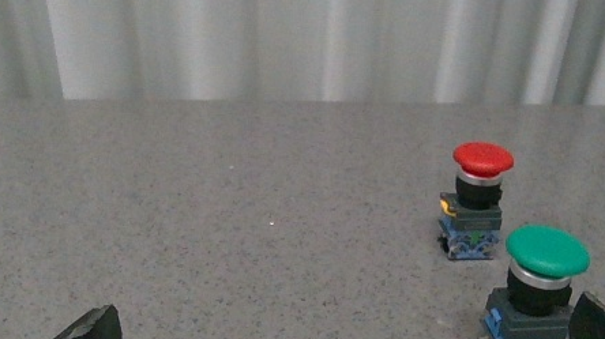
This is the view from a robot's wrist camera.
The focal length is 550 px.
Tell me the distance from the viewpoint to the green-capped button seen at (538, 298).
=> Roughly 26.6 cm from the viewpoint.
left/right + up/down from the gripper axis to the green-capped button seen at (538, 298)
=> Shift 11.4 cm to the right and 10.6 cm down.
